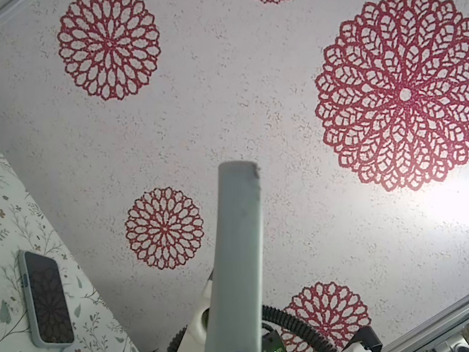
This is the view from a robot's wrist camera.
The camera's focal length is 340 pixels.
approx. length of the phone seen at (51, 326): 6 inches.
the phone seen at (51, 326) range from camera: 19 inches.
